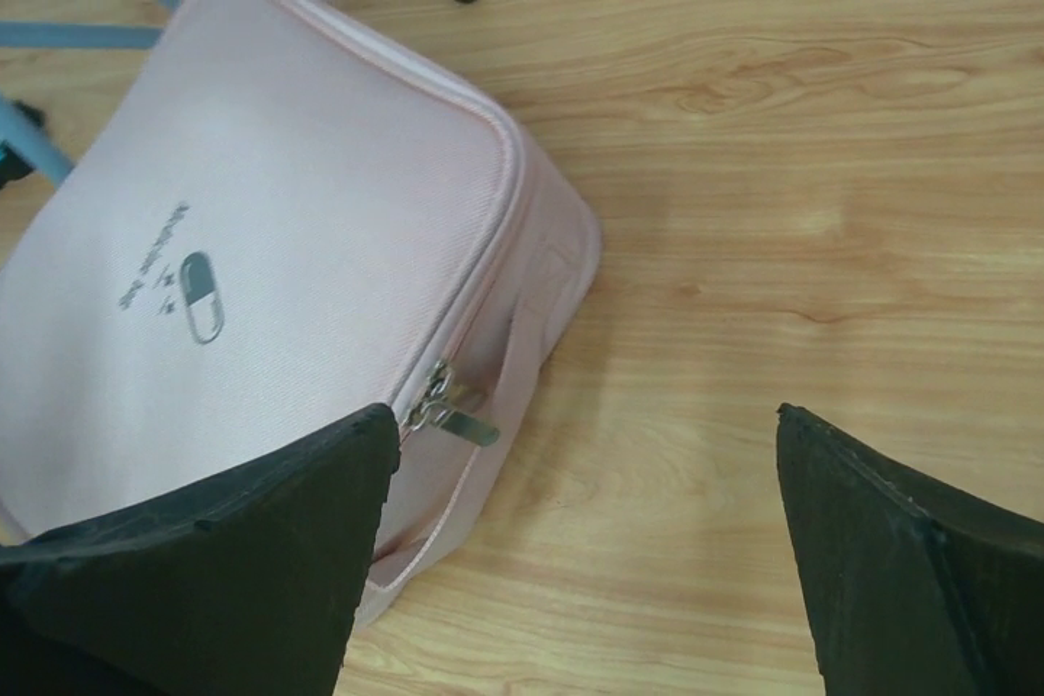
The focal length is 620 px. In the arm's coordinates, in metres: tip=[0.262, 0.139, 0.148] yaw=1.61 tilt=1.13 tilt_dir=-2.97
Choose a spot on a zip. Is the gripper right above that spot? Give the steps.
Zip: pixel (445, 406)
Spot straight below the gripper: (678, 452)
Gap right in the picture: about -0.068 m
Gap up in the picture: about 0.013 m
Picture right, in the arm's axes = (cos(yaw), sin(yaw)) = (cos(1.61), sin(1.61)) = (-0.039, 0.999)
Picture up, in the arm's axes = (-sin(yaw), cos(yaw)) = (-0.999, -0.039)
Move = gap right * picture right + gap up * picture up = -0.068 * (-0.039, 0.999) + 0.013 * (-0.999, -0.039) = (-0.010, -0.068) m
Goal = tip + move = (0.262, 0.139) + (-0.010, -0.068) = (0.252, 0.071) m
Distance to move = sqrt((-0.010)^2 + (-0.068)^2) = 0.069 m
Lined up (within 0.02 m)? 0.069 >= 0.02, so no
